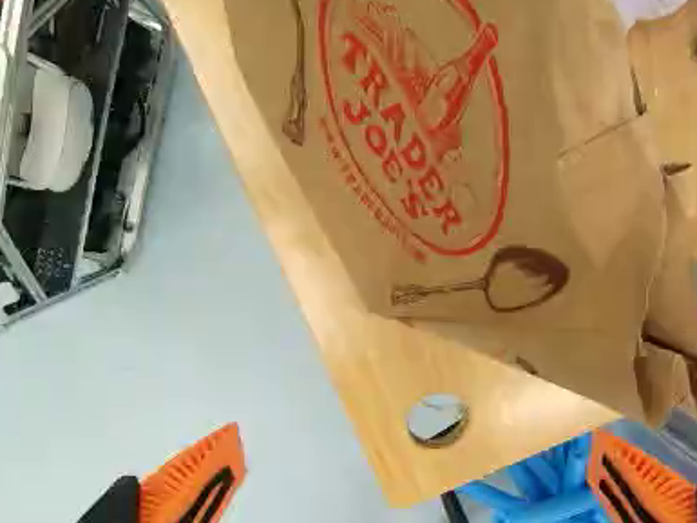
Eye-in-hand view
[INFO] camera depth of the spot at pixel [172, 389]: 1208 mm.
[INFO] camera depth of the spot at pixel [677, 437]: 871 mm.
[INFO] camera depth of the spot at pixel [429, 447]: 525 mm.
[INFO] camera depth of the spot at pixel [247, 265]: 1172 mm.
